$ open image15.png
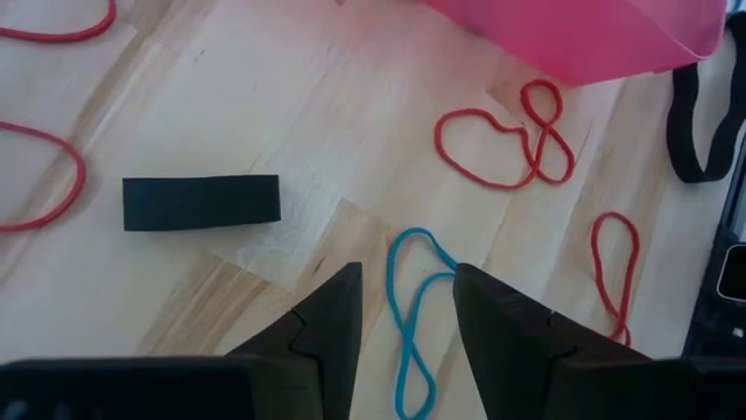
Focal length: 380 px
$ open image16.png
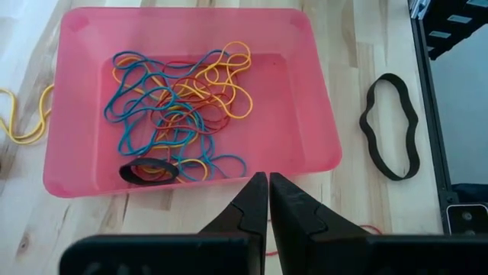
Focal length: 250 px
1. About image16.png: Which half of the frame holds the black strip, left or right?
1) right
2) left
1) right
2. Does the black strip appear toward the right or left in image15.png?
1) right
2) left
2) left
